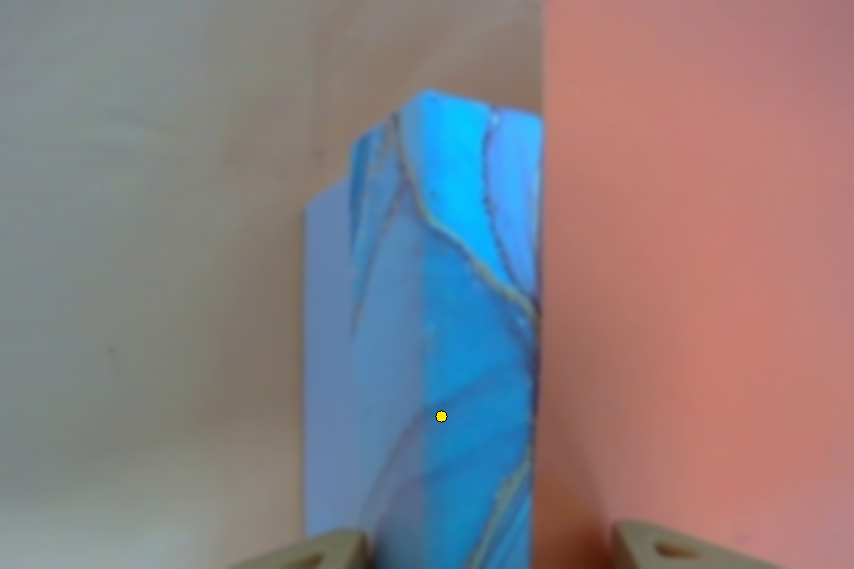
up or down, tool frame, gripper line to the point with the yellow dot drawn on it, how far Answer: 0.030 m up.
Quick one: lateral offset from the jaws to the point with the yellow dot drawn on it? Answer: Should be 0.006 m left.
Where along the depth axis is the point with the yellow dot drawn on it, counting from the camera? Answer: About 0.075 m.
